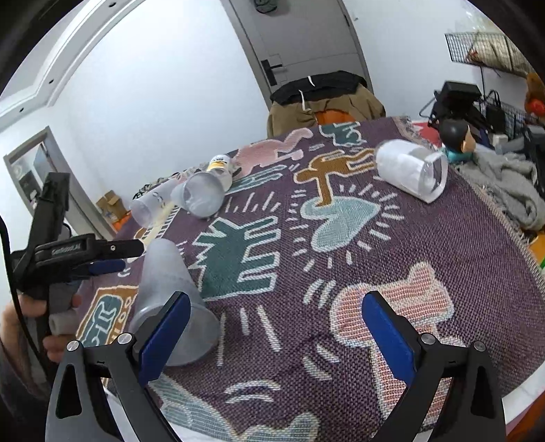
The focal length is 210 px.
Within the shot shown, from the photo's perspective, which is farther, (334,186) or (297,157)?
(297,157)

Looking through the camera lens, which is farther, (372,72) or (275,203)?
(372,72)

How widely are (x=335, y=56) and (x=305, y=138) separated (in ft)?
4.55

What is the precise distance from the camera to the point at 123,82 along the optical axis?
52.56 inches

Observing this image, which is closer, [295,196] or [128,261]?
[295,196]

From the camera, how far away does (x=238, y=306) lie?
21.4cm

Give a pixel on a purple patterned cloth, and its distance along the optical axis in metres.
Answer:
(427, 244), 0.181 metres

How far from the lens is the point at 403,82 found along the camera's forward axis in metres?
0.87

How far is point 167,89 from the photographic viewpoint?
1452mm

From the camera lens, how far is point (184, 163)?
75.25 inches

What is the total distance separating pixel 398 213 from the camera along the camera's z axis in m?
0.23

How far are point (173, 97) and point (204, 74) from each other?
33.9cm

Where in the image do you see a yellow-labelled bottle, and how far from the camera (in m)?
(219,168), 0.435 m

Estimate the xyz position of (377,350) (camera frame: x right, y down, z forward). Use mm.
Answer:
(84, 101, 132)

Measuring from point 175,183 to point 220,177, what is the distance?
0.692ft

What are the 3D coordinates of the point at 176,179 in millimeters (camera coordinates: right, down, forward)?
(-281, -125, 576)

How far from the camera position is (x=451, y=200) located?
8.18 inches

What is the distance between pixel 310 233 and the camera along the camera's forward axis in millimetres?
267

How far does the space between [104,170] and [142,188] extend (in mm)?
693
